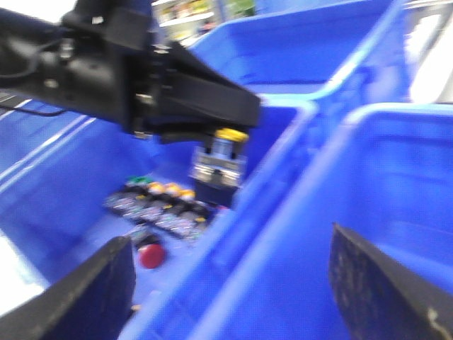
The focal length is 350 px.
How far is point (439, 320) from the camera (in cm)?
6.5
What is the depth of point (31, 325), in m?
0.07
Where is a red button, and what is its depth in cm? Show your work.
Pixel: (151, 255)
Edge pixels: (139, 256), (164, 256)
Size in the image = 164 - 139 = 25 px
Actual size ~ 3.5 cm
Distance = focal length * actual size / size in the image = 350 * 3.5 / 25 = 49.0 cm
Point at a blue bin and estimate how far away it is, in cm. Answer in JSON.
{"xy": [379, 180], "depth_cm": 35.7}
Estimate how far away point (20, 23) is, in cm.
21.3
